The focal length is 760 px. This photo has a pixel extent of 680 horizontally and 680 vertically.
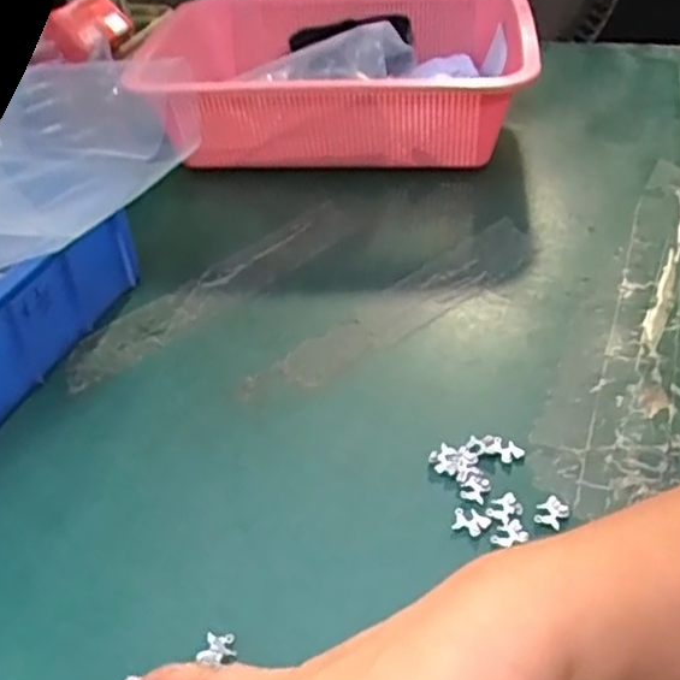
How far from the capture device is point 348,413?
39.4 cm

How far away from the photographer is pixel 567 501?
1.106ft

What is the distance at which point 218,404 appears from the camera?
1.317ft

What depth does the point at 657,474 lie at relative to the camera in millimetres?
346

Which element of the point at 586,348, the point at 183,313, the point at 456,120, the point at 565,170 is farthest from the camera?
the point at 565,170

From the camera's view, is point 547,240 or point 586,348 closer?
point 586,348

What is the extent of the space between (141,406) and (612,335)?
0.853ft

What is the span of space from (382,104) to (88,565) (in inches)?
13.70

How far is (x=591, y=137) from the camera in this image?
60.2 centimetres

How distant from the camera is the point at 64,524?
13.56 inches

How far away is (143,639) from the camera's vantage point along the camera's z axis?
0.987 ft

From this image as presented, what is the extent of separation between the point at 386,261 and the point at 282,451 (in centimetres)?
16.4

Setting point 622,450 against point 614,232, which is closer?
point 622,450

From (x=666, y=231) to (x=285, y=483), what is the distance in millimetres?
303

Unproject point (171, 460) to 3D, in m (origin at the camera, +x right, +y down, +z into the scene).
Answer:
(-0.083, 0.059, 0.371)

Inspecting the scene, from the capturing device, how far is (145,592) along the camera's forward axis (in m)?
0.316

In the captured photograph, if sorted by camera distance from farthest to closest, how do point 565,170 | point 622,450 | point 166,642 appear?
point 565,170 > point 622,450 > point 166,642

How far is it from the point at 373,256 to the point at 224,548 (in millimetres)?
229

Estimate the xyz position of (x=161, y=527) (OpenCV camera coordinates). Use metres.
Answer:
(-0.080, 0.084, 0.338)

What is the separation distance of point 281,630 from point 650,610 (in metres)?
0.148

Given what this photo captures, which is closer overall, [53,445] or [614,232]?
[53,445]

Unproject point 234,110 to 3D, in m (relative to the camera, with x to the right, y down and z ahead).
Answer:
(-0.075, -0.163, 0.539)

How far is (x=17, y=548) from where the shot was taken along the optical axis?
1.107ft
